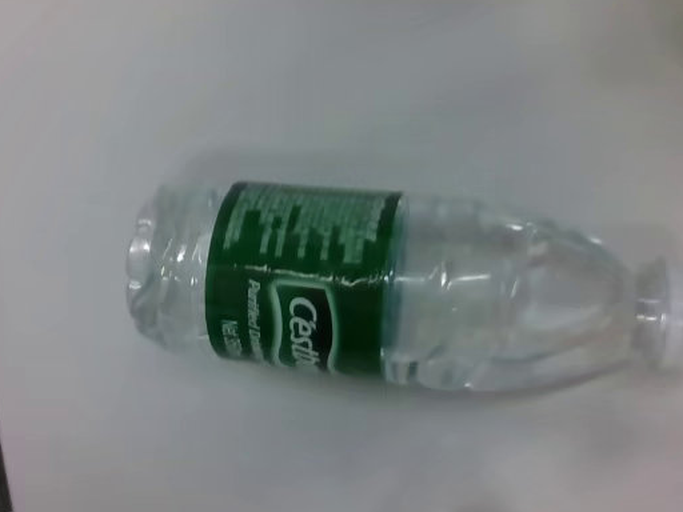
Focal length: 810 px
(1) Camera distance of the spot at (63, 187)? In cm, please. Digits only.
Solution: 32.7
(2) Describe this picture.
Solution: A clear plastic bottle with a green label and a white cap lies on its side on a plain, pale surface.
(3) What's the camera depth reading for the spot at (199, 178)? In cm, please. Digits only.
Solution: 31.8
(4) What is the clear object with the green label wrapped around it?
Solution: It is a plastic water bottle lying on its side.
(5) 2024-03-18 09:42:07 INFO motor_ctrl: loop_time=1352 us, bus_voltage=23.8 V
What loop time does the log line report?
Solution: 1352 us
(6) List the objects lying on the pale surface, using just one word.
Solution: Bottle
